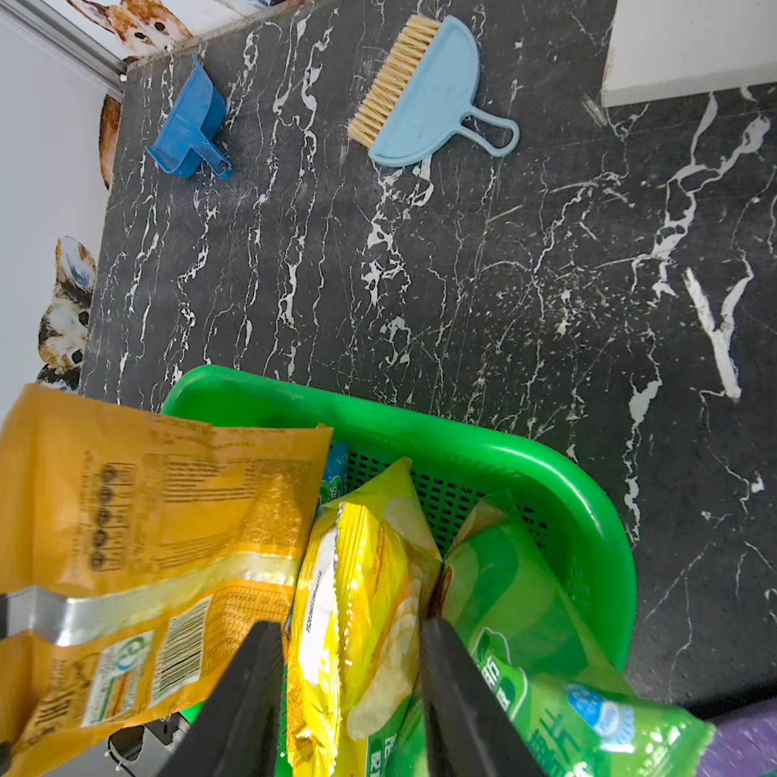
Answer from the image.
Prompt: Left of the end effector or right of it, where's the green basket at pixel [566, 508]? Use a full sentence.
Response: To center on the green basket at pixel [566, 508], the arm must translate right.

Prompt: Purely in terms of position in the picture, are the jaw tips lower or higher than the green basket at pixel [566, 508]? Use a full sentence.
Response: The jaw tips are lower in the picture.

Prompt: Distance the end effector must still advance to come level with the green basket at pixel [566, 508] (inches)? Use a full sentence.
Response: The axial distance from the jaws to the green basket at pixel [566, 508] is 4.6 in.

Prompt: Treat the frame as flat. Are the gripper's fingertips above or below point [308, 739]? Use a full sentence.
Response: The gripper's fingertips appear above point [308, 739] in the frame.

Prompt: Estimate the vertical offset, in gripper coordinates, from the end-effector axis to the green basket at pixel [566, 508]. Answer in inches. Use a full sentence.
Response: The up/down offset of the green basket at pixel [566, 508] from the tool axis, in the gripper frame, is 2.5 in down.

